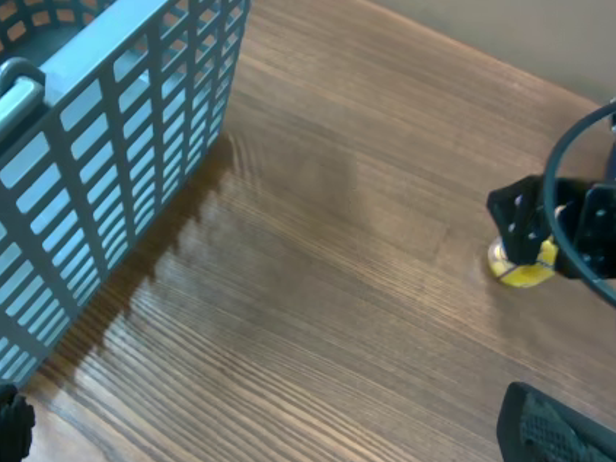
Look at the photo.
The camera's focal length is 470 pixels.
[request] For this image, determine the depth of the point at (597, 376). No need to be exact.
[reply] Maybe 46 centimeters.
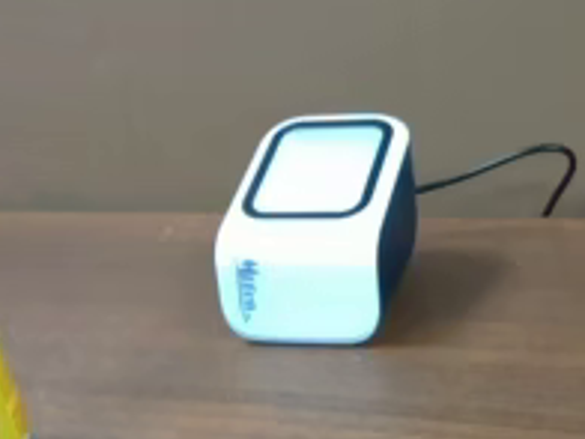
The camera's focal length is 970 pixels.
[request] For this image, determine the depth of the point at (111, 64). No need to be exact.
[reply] Maybe 73 centimeters.
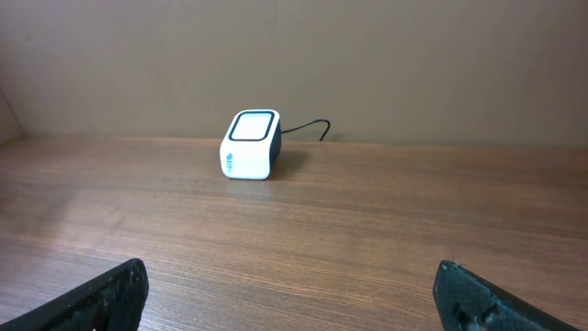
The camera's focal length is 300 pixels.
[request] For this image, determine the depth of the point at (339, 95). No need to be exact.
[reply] Maybe 60 centimeters.
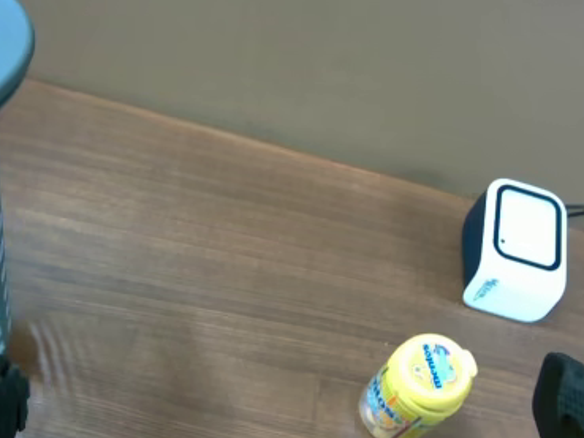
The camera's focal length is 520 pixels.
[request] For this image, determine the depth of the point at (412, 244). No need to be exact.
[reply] Maybe 58 centimeters.
